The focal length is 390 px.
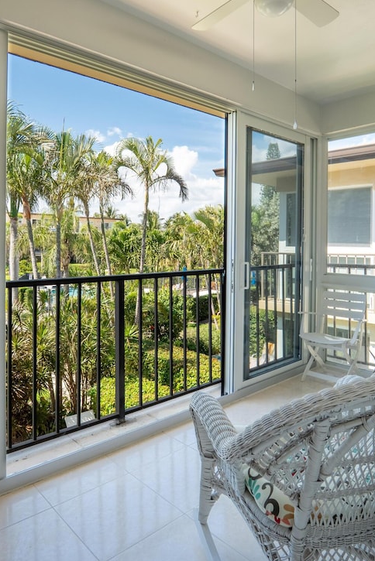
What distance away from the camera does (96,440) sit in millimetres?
2438

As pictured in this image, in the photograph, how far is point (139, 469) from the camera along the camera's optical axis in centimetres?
224

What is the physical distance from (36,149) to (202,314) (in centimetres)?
504

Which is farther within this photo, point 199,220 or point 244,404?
point 199,220

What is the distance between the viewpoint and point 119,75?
225 cm

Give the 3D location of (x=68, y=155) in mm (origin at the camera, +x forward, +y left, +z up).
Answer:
(7575, 2403, 2544)

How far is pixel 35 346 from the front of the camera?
2356 mm

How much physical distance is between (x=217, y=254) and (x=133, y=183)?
8.29ft

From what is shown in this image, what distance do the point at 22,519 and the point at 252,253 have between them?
235 centimetres

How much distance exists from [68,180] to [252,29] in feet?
19.6

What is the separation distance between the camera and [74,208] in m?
7.88

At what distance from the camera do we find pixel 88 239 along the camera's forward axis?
8247 mm

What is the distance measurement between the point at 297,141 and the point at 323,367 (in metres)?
2.18

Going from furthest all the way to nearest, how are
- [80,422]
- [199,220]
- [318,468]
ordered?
1. [199,220]
2. [80,422]
3. [318,468]

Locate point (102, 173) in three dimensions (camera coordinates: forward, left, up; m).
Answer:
(7.88, 1.77, 2.24)

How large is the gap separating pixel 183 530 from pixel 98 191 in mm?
7097

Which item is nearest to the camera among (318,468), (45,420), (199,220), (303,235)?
(318,468)

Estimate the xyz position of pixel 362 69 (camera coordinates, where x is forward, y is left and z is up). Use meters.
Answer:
(3.01, -1.38, 1.67)

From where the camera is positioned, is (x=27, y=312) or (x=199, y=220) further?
(x=199, y=220)

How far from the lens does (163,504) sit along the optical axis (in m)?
1.95

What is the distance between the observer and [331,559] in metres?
1.25

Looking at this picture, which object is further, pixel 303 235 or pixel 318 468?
pixel 303 235

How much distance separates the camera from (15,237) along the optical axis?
7345 mm
